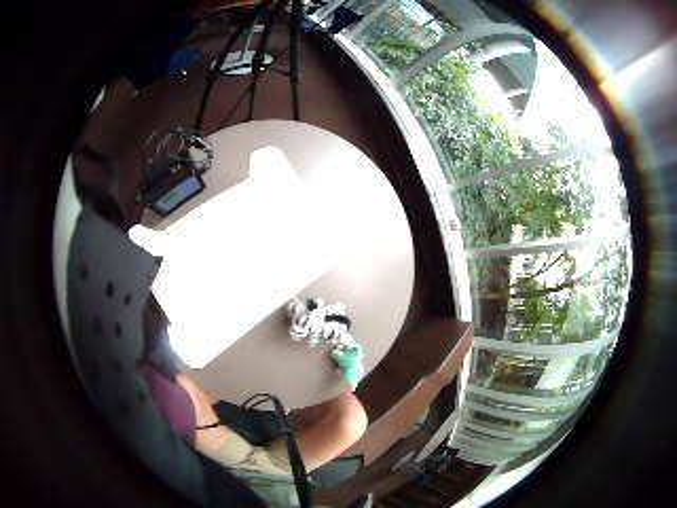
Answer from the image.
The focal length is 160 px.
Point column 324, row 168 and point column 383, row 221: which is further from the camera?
point column 383, row 221
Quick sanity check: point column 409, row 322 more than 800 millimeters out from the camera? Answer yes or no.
yes
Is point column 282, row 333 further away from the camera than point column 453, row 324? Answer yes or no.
no
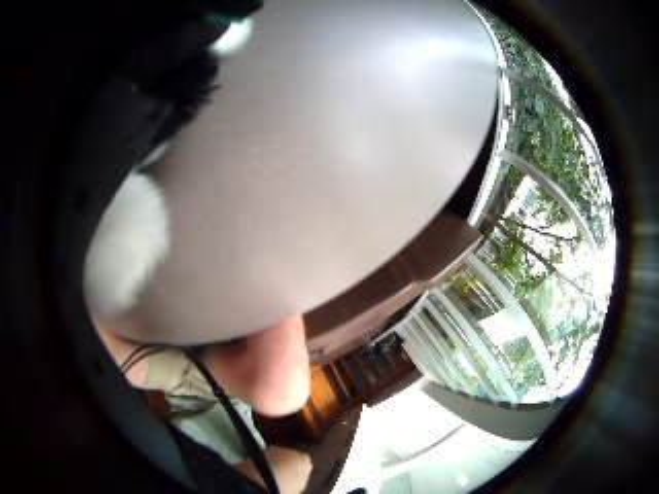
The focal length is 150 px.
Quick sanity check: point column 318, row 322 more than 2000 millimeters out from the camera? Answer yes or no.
no
